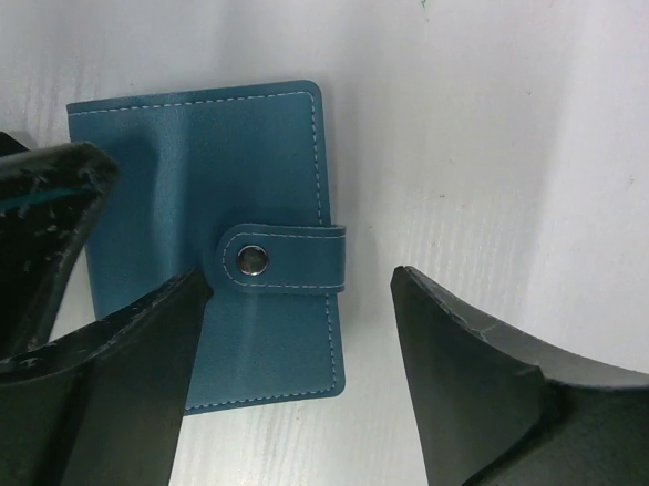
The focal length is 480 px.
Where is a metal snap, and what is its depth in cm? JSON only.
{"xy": [251, 256], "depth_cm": 14.7}
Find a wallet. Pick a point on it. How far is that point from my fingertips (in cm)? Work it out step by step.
Where the fingertips would meet: at (294, 276), depth ≈ 15.0 cm
Wallet: at (218, 209), depth ≈ 14.7 cm
Forward = object depth - fingertip depth = 14.7 - 15.0 = -0.3 cm
Right of the fingertips ≈ -2.3 cm
Down from the fingertips ≈ -2.1 cm
Total distance = sqrt(forward^2 + right^2 + down^2) = sqrt((-0.3)^2 + (-2.3)^2 + (-2.1)^2) = 3.1 cm
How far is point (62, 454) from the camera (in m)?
0.06
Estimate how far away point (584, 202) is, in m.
0.18
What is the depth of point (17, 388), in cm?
5.4
